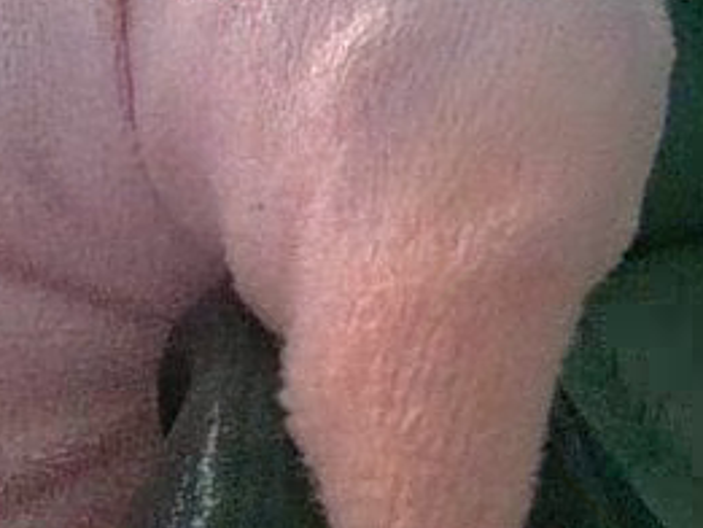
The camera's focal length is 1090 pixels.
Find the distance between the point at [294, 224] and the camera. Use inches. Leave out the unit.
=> 2.8
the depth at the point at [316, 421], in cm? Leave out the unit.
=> 6.5
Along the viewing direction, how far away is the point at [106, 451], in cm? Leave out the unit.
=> 10.2
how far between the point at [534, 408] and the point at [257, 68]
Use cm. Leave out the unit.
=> 3.2
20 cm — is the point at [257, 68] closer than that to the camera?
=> yes
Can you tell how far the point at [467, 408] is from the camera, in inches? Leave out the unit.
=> 2.4
